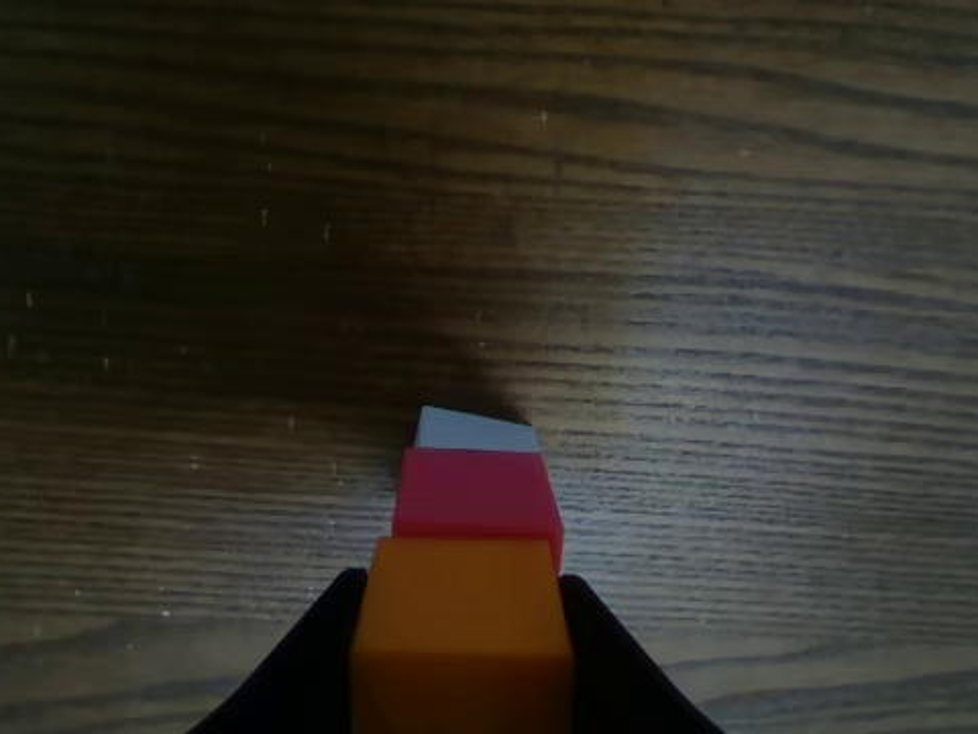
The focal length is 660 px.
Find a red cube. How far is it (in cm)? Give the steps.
Pixel: (481, 496)
Endpoints: (401, 482), (559, 515)
Span in the image = √((559 - 401)² + (515 - 482)²) = 161 px
True span ≈ 2.7 cm
Distance = focal length · true span / span in the image = 660 · 2.7 / 161 = 11.1 cm
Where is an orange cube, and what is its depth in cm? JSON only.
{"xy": [461, 657], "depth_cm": 7.4}
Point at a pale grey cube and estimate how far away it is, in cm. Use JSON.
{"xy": [477, 431], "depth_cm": 14.5}
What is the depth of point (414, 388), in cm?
14.7
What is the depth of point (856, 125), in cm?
13.3
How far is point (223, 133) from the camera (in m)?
0.132
